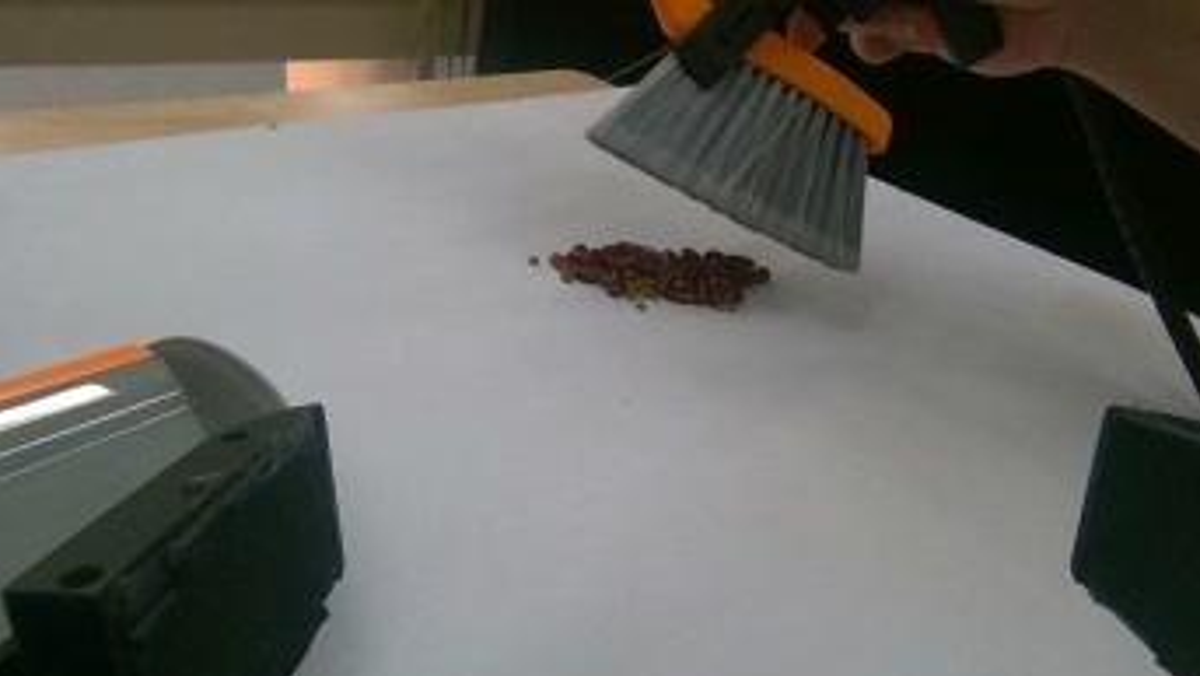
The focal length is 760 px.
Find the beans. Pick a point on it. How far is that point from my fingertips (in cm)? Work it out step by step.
Where the fingertips would meet: at (694, 433), depth ≈ 11.2 cm
Beans: at (655, 274), depth ≈ 38.5 cm
Ahead = object depth − fingertip depth = 38.5 − 11.2 = 27.3 cm
Right of the fingertips ≈ 0.5 cm
Down from the fingertips ≈ -7.6 cm
Total distance = √(ahead² + right² + down²) = √(27.3² + 0.5² + (-7.6)²) = 28.3 cm
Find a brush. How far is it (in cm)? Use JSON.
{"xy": [750, 134], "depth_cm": 33.5}
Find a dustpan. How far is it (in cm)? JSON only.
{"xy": [22, 450], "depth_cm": 20.4}
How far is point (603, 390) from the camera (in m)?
0.300
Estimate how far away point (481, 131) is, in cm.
50.7
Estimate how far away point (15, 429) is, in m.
0.208
